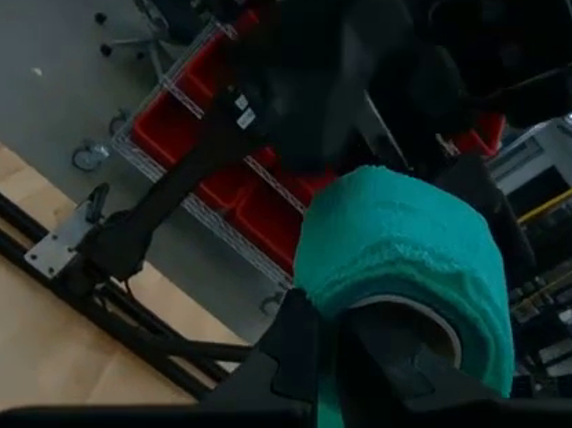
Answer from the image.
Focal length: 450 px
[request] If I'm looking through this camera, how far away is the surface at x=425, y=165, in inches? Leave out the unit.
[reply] 7.1
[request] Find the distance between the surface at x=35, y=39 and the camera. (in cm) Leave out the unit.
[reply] 237.5
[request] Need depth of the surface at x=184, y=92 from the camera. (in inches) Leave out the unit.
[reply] 77.1
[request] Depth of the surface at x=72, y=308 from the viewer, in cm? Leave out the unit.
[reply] 66.2
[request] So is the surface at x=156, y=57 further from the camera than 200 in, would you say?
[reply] No
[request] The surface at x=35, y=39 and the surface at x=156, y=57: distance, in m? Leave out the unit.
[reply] 0.757
